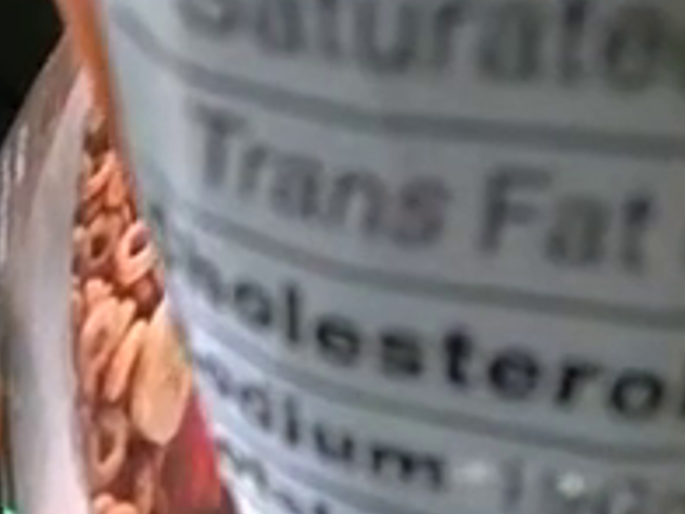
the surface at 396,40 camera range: 5 centimetres
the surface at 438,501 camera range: 6 centimetres
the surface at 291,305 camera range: 6 centimetres
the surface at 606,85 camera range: 5 centimetres
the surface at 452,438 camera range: 5 centimetres
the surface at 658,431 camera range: 5 centimetres
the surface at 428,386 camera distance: 5 centimetres
